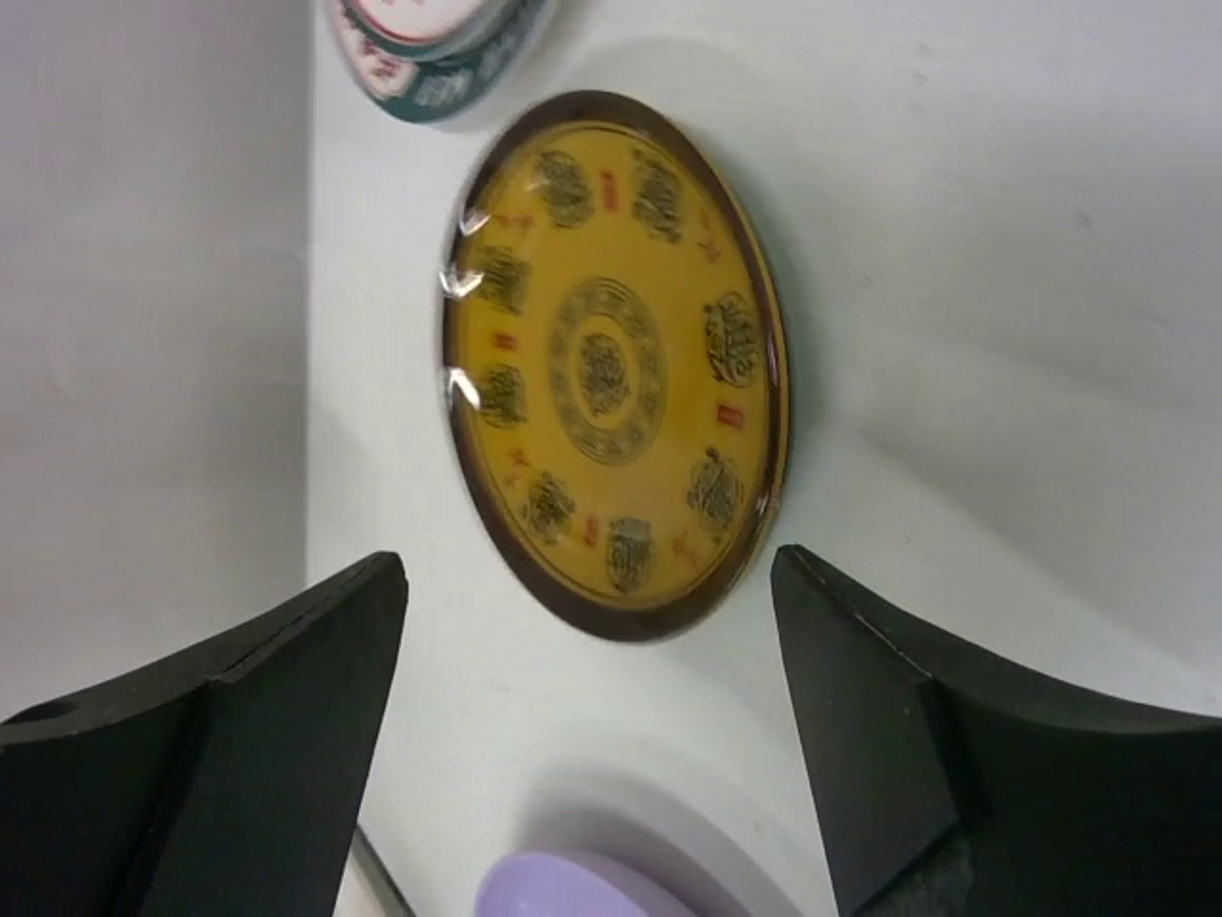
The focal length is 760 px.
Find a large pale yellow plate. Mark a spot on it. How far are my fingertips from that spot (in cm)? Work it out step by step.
Where the fingertips would meet: at (588, 561), depth: about 14.9 cm
Large pale yellow plate: at (613, 335), depth: about 21.8 cm
Forward = object depth - fingertip depth = 21.8 - 14.9 = 6.9 cm
Right of the fingertips: about 0.5 cm
Down from the fingertips: about -5.6 cm
Straight-line distance = sqrt(forward^2 + right^2 + down^2) = sqrt(6.9^2 + 0.5^2 + (-5.6)^2) = 8.9 cm
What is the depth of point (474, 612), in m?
0.325
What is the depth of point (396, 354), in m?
0.338
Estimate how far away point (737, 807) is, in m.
0.226
